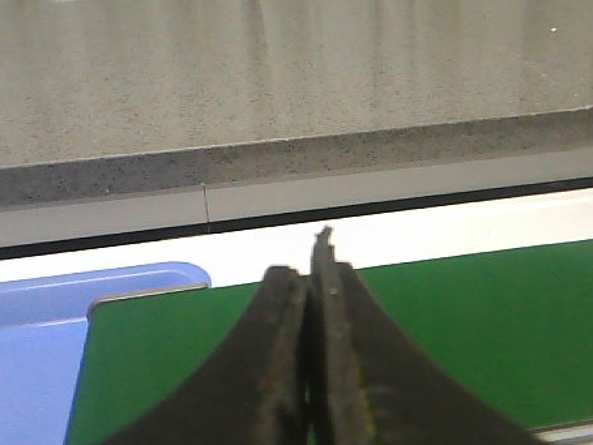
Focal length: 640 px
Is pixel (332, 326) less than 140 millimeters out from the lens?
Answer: yes
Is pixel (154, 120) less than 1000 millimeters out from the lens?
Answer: yes
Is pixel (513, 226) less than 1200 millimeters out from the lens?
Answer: yes
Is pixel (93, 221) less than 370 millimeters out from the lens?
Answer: no
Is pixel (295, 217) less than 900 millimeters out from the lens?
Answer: yes
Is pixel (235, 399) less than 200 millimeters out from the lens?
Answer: yes
